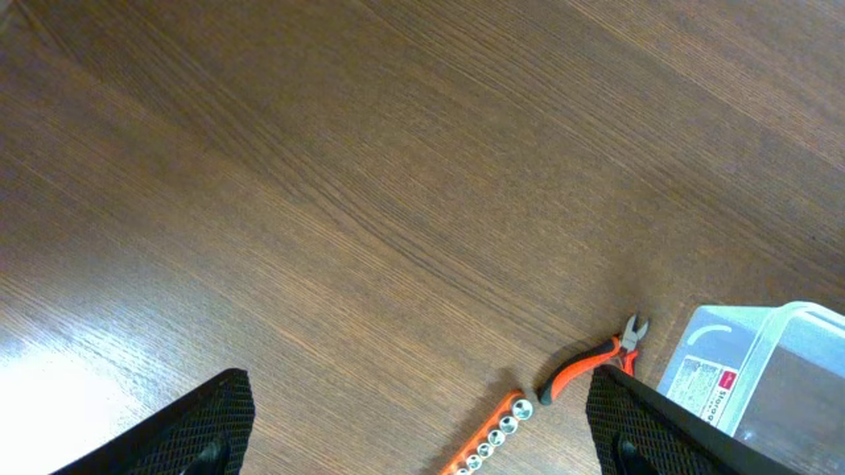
(1) Should the gripper translate right or left in the image frame to decrease separation from the container located at (755, 371)?
Solution: Right.
(2) Looking at this image, would you say the handle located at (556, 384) sits within 17 centimetres of the gripper's fingertips in a direct line? (Y/N)
Solution: N.
